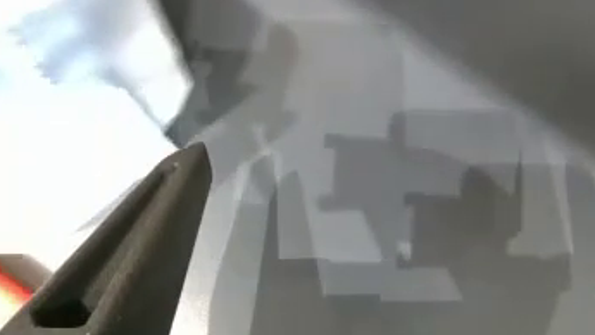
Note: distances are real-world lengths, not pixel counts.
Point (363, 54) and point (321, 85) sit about 0.8in from each other.
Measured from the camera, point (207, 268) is 6.8in away.
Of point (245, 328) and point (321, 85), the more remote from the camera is point (321, 85).
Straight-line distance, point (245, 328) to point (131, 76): 3.0in.
